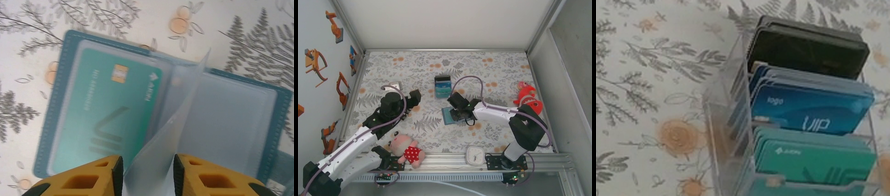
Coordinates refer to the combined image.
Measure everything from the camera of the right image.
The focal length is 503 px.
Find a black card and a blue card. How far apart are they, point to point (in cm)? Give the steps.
Black card: pixel (807, 47), depth ≈ 34.6 cm
Blue card: pixel (810, 108), depth ≈ 33.9 cm
Gap across the image ≈ 4.1 cm
Depth gap = 34.6 - 33.9 = 0.7 cm
Distance = √(gap across the image² + depth gap²) = √(4.1² + 0.7²) = 4.2 cm
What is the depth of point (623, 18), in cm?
39.5
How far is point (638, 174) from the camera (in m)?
0.325
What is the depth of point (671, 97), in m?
0.370
